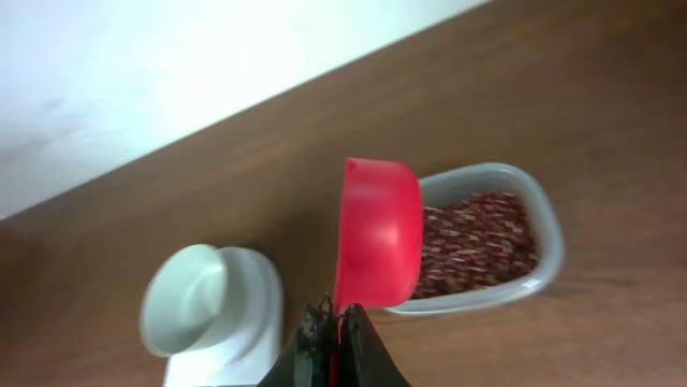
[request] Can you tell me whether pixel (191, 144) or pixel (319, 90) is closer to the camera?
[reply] That would be pixel (319, 90).
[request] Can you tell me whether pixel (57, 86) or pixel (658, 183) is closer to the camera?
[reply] That would be pixel (658, 183).
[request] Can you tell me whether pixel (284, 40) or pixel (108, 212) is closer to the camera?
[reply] That would be pixel (284, 40).
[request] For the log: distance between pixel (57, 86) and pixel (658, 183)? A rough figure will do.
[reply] Roughly 83cm in a straight line.
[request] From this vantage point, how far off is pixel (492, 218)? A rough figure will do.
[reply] The camera is 31cm from pixel (492, 218).
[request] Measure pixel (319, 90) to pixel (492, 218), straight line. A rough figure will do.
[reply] It's about 37cm.
